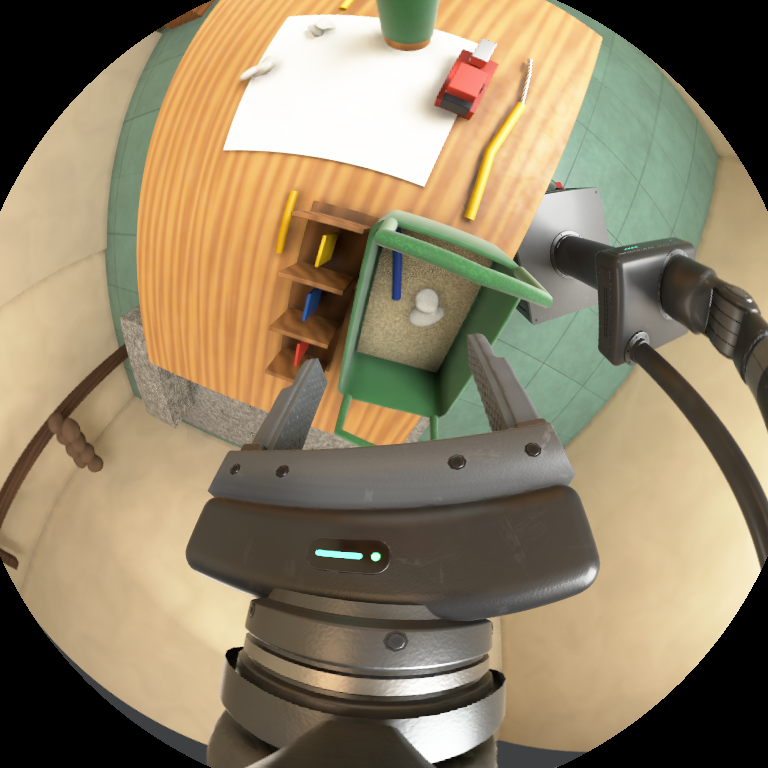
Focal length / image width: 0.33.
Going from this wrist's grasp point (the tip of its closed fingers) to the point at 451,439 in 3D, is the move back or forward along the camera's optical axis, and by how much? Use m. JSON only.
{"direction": "back", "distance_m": 0.087}

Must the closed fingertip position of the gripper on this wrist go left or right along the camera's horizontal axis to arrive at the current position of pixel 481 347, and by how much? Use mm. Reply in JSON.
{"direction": "right", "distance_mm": 45}

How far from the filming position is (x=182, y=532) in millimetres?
1265

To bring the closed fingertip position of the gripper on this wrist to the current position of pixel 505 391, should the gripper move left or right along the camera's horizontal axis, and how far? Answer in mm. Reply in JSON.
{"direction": "right", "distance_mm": 43}

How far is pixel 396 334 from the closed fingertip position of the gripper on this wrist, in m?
0.331

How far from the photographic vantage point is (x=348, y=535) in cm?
4.9

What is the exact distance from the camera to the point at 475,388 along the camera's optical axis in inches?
58.12

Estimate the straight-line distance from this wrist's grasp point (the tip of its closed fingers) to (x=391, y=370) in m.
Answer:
0.359

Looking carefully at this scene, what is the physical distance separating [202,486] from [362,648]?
2.353 meters

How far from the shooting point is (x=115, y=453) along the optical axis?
1332 mm

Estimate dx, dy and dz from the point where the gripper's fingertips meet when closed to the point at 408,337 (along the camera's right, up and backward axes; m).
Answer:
(0.041, 0.074, -0.323)

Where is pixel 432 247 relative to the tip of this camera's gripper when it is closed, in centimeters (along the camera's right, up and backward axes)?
(3.2, 8.9, -1.8)

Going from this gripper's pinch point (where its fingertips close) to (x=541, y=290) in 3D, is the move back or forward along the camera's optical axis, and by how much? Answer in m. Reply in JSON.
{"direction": "forward", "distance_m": 0.036}

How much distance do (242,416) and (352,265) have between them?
179.0 cm

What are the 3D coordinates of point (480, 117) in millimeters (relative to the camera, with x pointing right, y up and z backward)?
(162, 447, -232)

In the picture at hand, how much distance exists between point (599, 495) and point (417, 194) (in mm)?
2101

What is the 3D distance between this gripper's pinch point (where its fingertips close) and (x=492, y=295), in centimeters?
28.1

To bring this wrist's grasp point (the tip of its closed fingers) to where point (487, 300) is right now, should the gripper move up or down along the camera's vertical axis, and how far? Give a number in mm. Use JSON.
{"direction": "up", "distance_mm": 117}

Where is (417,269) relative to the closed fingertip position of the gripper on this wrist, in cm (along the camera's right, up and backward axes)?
(4.9, 17.0, -22.6)

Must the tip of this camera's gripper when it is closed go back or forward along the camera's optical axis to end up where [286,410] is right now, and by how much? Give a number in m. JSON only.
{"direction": "back", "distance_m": 0.036}
